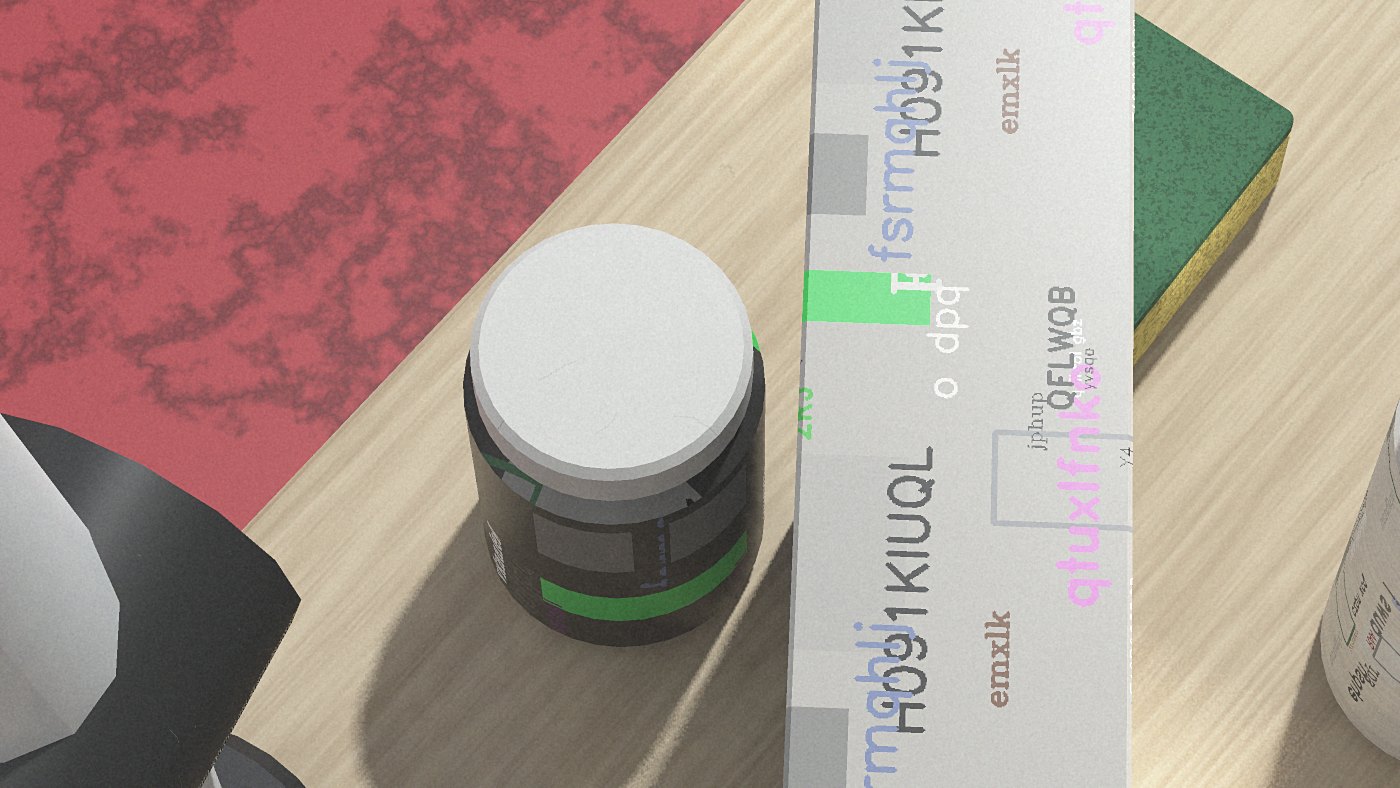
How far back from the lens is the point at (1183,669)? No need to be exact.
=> 1.0 m
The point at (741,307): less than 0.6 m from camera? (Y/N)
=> N
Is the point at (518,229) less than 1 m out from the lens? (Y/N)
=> N
